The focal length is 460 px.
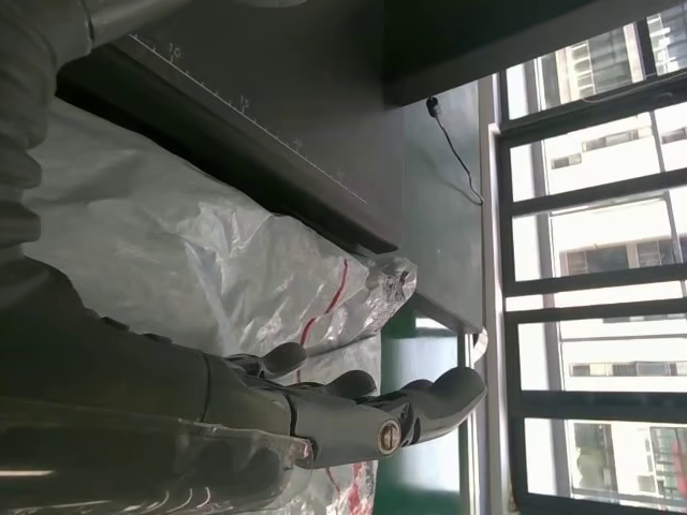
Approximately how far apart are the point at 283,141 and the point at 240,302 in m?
0.103

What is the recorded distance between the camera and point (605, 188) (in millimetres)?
2488

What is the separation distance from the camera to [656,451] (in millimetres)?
2088

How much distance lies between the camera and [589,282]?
239.6cm

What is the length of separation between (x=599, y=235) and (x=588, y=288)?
314 millimetres

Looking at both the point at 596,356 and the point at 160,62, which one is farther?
the point at 596,356

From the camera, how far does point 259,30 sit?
28.1 centimetres

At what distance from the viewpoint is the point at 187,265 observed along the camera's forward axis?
245mm

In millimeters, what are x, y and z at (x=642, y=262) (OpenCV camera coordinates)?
(1549, 25, 2333)

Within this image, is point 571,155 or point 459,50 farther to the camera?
point 571,155

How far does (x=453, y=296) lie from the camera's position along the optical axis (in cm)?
54.5

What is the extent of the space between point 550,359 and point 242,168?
2516 millimetres

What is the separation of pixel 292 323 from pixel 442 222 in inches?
11.44

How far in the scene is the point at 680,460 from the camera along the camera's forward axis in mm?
2032

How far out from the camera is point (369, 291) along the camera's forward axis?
0.358 m

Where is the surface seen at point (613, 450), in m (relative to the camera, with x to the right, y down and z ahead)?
(1.314, 0.938, 2.181)

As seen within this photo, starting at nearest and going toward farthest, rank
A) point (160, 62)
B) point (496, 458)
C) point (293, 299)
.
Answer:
point (160, 62) < point (293, 299) < point (496, 458)
